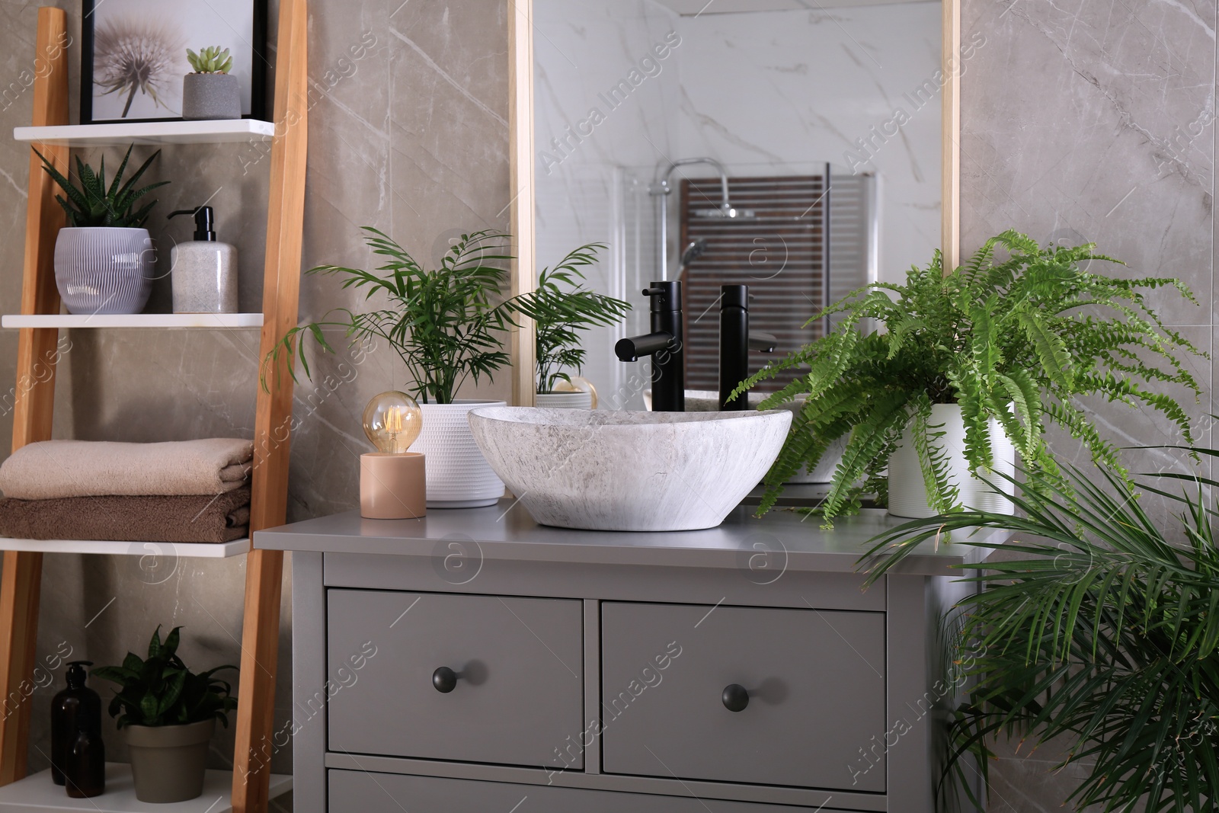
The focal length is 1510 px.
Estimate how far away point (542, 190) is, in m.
2.272
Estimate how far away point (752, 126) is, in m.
2.140
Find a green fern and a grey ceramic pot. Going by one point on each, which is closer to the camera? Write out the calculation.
Green fern: at (978, 367), depth ≈ 177.6 cm
Grey ceramic pot: at (103, 270), depth ≈ 232.4 cm
Depths: 177.6 < 232.4
Closer to the camera: green fern
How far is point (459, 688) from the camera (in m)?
1.845
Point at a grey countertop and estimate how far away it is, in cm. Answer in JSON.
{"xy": [613, 548], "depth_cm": 175.9}
